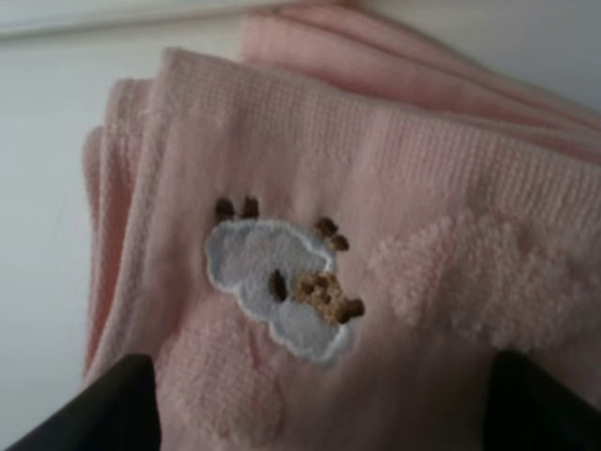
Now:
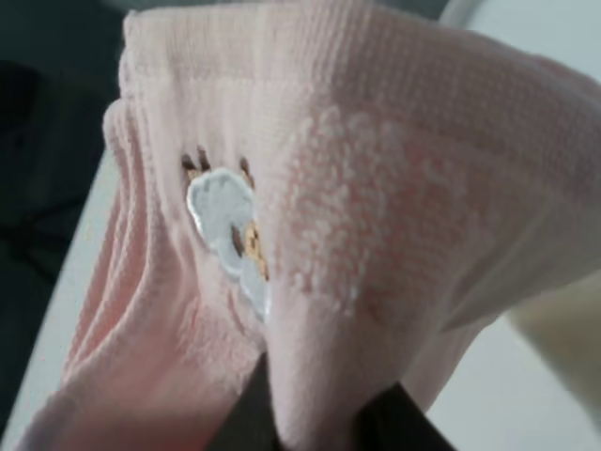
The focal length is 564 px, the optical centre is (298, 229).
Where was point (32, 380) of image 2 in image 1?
out of view
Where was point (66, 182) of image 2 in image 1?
out of view
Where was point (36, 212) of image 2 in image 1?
out of view
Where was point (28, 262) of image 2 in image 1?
out of view
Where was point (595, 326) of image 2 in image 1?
out of view
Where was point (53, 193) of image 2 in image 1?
out of view
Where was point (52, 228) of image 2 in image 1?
out of view
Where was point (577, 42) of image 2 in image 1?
out of view
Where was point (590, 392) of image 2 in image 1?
out of view
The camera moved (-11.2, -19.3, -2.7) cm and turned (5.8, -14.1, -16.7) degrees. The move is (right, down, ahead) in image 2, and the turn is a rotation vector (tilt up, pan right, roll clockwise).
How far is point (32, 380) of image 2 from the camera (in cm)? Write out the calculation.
Match in image 1: out of view, so can't triangulate
Depth ≈ 70.6 cm
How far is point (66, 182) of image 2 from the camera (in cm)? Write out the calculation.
Match in image 1: out of view, so can't triangulate
Depth ≈ 189.6 cm
